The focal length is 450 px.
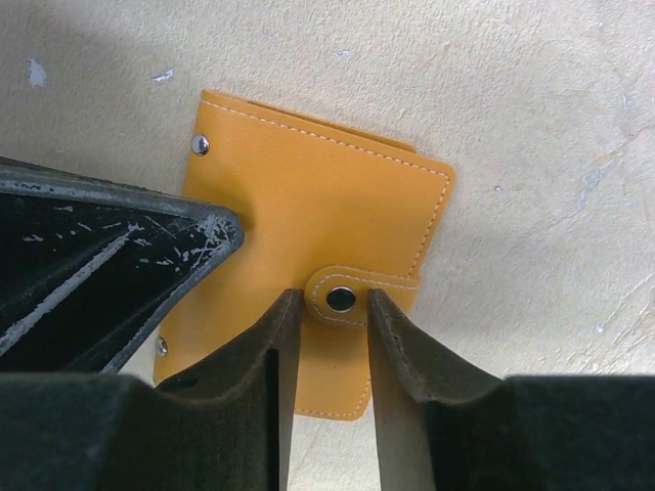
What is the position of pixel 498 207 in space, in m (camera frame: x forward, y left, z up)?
(0.160, -0.062, 0.014)

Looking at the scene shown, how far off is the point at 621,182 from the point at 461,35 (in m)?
0.082

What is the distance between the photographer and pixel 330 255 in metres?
0.149

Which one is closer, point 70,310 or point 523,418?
point 523,418

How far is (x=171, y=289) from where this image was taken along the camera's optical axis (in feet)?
0.399

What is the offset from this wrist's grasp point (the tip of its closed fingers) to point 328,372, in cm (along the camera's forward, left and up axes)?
(1.2, 0.2, -2.9)

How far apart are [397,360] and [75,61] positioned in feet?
0.417

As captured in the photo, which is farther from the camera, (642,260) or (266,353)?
(642,260)

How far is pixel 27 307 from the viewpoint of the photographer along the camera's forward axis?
92 mm

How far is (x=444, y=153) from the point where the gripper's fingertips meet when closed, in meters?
0.062

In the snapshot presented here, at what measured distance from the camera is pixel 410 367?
82mm

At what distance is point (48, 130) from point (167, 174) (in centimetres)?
3.7

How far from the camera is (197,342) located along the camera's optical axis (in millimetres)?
157

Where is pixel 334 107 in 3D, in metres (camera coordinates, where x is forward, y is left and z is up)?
(0.144, -0.002, 0.044)

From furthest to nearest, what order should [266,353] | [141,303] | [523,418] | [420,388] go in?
[141,303], [266,353], [420,388], [523,418]

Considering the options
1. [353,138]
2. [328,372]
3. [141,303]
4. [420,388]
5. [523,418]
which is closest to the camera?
[523,418]

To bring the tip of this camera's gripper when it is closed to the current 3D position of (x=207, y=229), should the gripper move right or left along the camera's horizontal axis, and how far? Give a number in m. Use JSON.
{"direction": "left", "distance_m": 0.036}

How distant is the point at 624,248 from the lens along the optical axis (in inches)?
6.69

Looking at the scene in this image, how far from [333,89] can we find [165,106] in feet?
0.173

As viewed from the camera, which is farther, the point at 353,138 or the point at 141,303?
the point at 353,138

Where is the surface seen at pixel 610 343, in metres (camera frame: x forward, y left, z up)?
(0.184, -0.121, -0.042)

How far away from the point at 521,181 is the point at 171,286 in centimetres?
12.3

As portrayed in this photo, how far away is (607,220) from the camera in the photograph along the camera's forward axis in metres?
0.165

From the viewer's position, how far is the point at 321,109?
0.144 m

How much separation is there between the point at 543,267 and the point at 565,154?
0.142 feet

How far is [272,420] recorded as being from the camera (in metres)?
0.083

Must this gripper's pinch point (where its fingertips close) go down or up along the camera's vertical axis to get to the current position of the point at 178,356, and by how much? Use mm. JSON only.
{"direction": "down", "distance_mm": 22}
